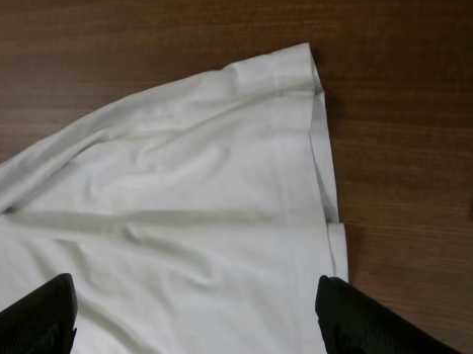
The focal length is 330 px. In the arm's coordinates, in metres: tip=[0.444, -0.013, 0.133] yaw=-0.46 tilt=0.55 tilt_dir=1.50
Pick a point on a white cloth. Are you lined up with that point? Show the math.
White cloth: at (160, 202)
Where the gripper would land: (249, 236)
Error right in the image ≈ -0.068 m
Error up in the image ≈ 0.023 m
Image right, in the arm's axes = (cos(yaw), sin(yaw)) = (cos(-0.46), sin(-0.46)) = (0.896, -0.444)
Image up, in the arm's axes = (-sin(yaw), cos(yaw)) = (0.444, 0.896)
Move = error right × image right + error up × image up = -0.068 × (0.896, -0.444) + 0.023 × (0.444, 0.896) = (-0.051, 0.051) m
Goal = tip + move = (0.444, -0.013) + (-0.051, 0.051) = (0.393, 0.038) m
Distance to move = √((-0.051)² + 0.051²) = 0.072 m
Lined up (within 0.02 m)? 0.072 ≥ 0.02, so no
